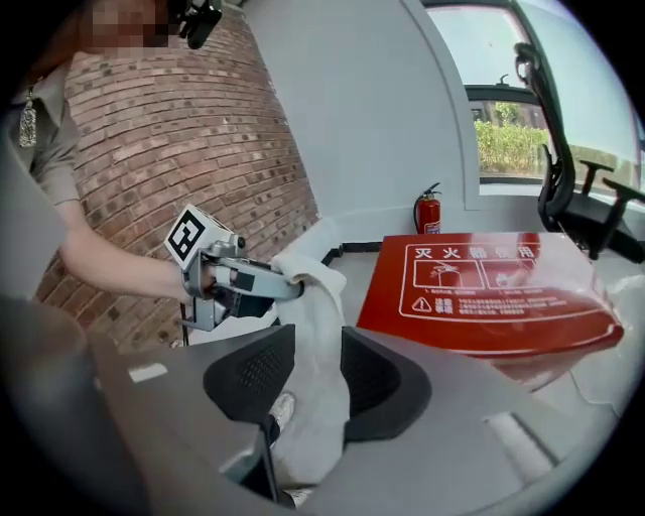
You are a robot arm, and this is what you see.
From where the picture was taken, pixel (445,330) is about 11.0cm away.
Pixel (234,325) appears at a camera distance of 62.3cm.
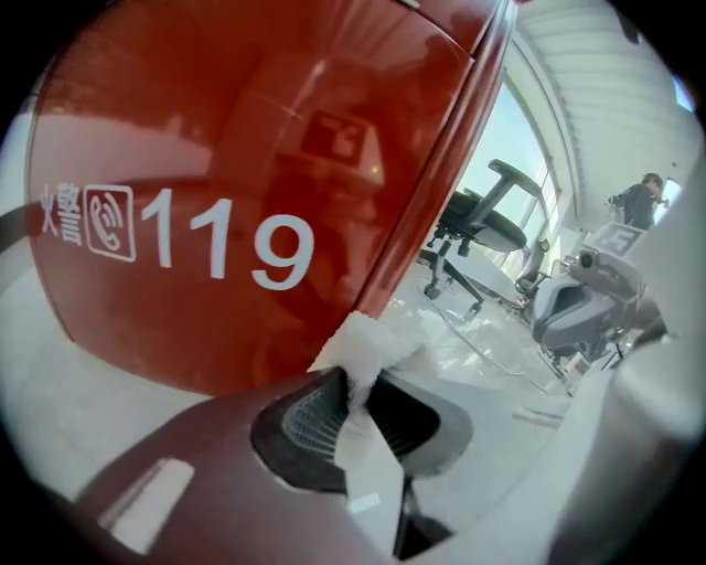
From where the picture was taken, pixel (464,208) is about 58.6cm away.
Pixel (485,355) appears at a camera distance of 44.7cm.
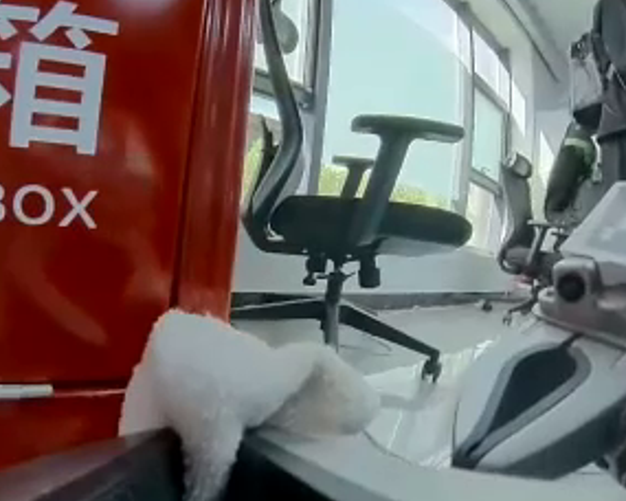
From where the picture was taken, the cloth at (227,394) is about 8.7cm away.
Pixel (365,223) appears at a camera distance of 76.0cm.
